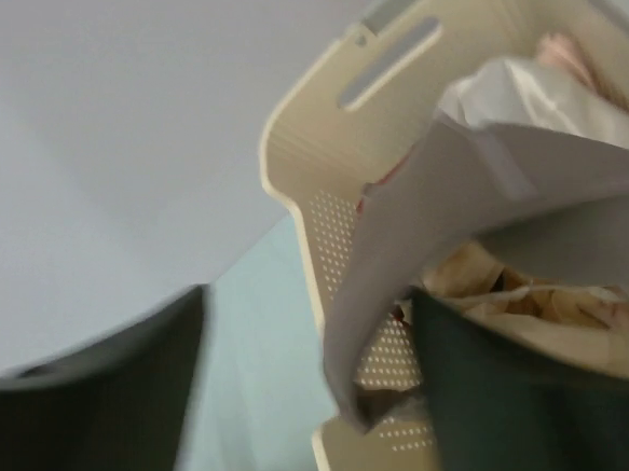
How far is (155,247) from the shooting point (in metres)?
0.60

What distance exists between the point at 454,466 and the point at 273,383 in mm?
504

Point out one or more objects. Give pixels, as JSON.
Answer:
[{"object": "pale grey garment", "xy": [467, 191]}]

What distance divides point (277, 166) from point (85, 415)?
34.7 centimetres

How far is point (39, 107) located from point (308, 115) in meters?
0.26

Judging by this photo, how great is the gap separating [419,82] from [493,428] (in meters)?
0.38

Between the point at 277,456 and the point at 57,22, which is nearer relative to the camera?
the point at 57,22

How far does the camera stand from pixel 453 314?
0.11 m

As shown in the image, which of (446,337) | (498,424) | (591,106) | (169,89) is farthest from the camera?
(169,89)

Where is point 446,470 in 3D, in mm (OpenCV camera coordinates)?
(36, 64, 112)

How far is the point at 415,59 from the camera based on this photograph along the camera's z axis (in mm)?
387

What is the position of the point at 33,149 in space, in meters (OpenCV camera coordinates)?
(-0.292, -0.090, 0.434)

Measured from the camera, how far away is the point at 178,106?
44.1 centimetres

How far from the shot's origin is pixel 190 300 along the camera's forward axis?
13.2 cm

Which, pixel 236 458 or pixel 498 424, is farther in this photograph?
pixel 236 458

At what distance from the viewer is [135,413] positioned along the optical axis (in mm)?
91

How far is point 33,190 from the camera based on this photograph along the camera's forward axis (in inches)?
18.57

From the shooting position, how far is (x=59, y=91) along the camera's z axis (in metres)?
0.40
